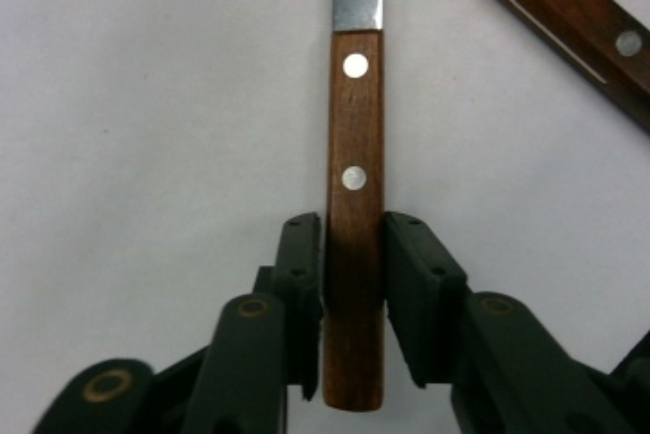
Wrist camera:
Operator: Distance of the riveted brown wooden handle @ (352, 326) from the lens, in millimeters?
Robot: It's about 91 millimeters away.
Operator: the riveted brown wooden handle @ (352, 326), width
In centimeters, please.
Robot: I'd say 1.3 centimeters.
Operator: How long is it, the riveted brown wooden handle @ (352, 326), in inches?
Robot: Estimated 3.4 inches.
